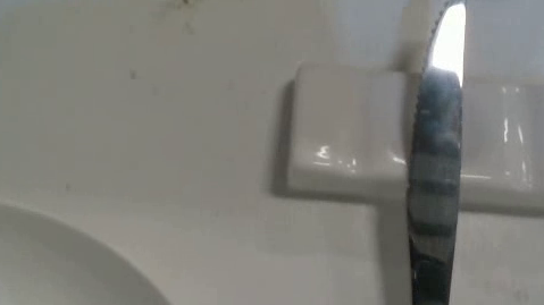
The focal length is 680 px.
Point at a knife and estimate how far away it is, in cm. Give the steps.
Position in the image: (432, 231)
Opposite edges: (408, 223), (455, 225)
Size in pixels = sqrt((455 - 408)**2 + (225 - 223)**2) = 47 px
True size ~ 1.6 cm
Depth = focal length * true size / size in pixels = 680 * 1.6 / 47 = 23.1 cm
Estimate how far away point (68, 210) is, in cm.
24.1
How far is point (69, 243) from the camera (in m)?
0.214
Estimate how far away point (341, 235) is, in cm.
24.7
